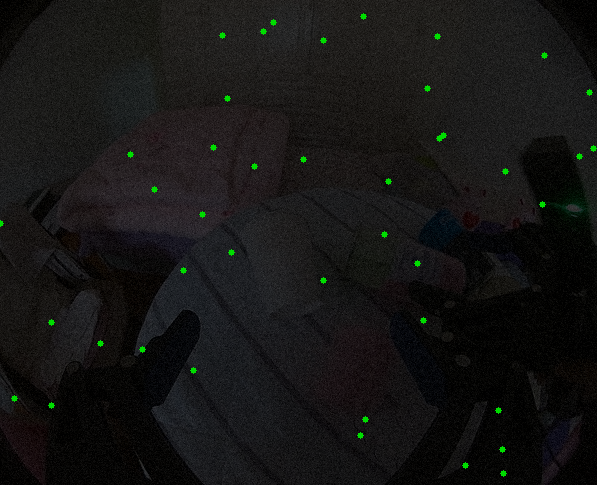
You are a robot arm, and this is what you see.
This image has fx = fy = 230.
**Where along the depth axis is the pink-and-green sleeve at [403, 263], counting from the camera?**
~19.8cm

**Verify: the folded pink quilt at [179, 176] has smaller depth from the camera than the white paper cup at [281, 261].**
no

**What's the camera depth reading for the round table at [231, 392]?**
~16.5cm

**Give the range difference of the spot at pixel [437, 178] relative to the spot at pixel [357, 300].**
~73.3cm

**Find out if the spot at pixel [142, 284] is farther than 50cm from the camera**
yes

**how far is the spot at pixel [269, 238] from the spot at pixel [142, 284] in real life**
~111.4cm

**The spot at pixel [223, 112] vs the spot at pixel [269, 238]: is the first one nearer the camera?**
no

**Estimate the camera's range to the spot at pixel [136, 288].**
~97.7cm

